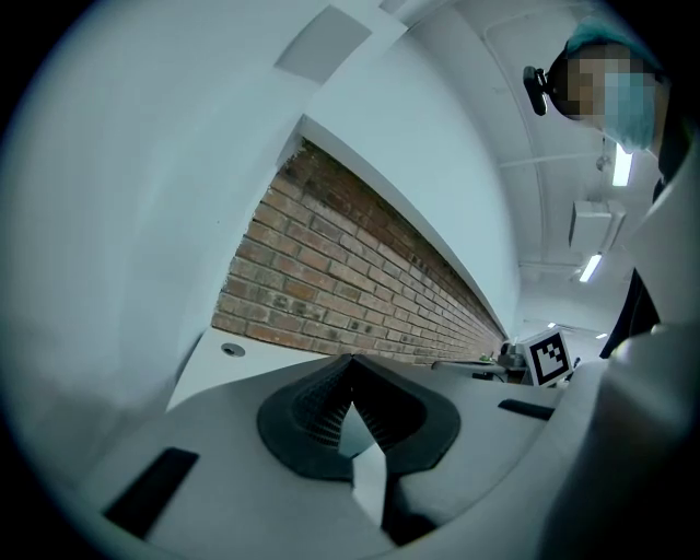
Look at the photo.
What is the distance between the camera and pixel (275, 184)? The photo places pixel (275, 184) at a depth of 472 mm.
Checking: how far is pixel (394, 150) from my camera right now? From where the picture was taken, pixel (394, 150) is about 516 mm away.
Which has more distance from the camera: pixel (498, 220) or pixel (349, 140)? From the camera's viewpoint, the farther of pixel (349, 140) and pixel (498, 220) is pixel (498, 220).
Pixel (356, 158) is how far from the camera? The photo places pixel (356, 158) at a depth of 469 mm.
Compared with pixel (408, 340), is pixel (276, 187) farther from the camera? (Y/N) N
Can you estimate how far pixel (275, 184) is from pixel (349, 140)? The segment joining pixel (349, 140) and pixel (275, 184) has a length of 273 mm.
